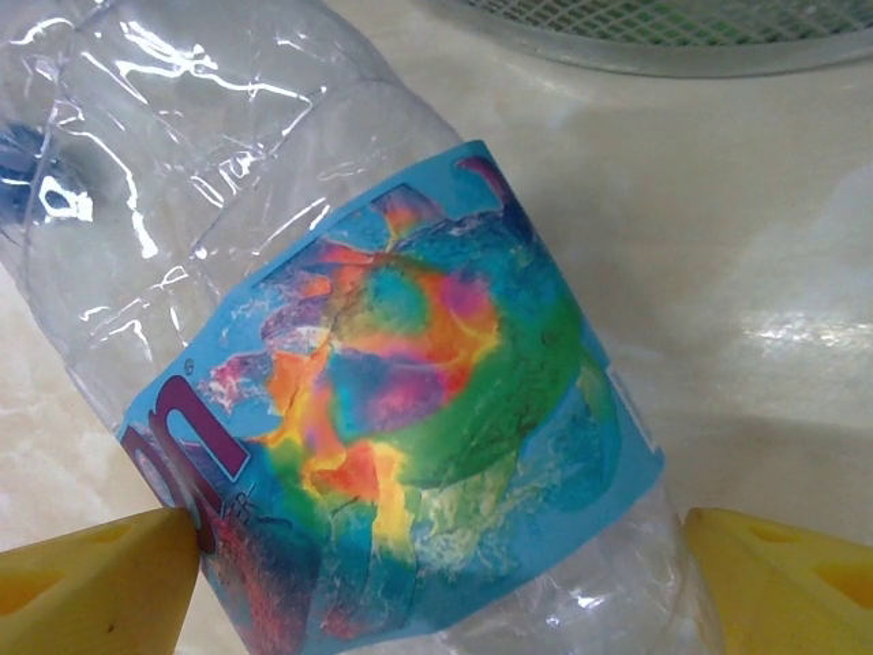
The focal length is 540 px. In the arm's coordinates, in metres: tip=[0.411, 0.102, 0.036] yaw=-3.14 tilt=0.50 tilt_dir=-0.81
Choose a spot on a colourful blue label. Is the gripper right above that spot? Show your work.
Colourful blue label: pixel (409, 396)
Going straight down, the gripper lands at: (440, 536)
Gap right in the picture ≈ 0.004 m
Gap up in the picture ≈ 0.030 m
Picture right, in the arm's axes = (cos(yaw), sin(yaw)) = (cos(-3.14), sin(-3.14)) = (-1.000, -0.002)
Picture up, in the arm's axes = (-sin(yaw), cos(yaw)) = (0.002, -1.000)
Move = gap right × picture right + gap up × picture up = 0.004 × (-1.000, -0.002) + 0.030 × (0.002, -1.000) = (-0.004, -0.030) m
New position = tip + move = (0.411, 0.102) + (-0.004, -0.030) = (0.407, 0.072) m
Length of the move = √((-0.004)² + (-0.030)²) = 0.030 m
Lined up (within 0.02 m)? 0.030 ≥ 0.02, so no
